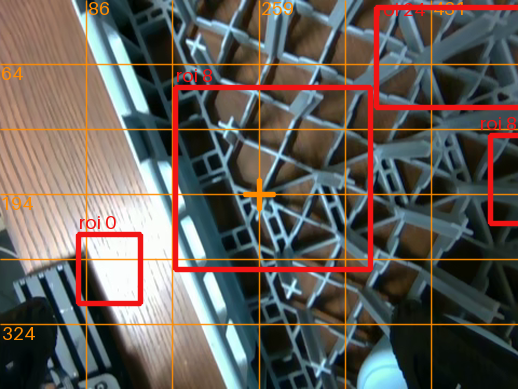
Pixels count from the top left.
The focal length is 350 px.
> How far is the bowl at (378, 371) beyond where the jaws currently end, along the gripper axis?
9.1cm
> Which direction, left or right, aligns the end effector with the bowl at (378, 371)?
Right
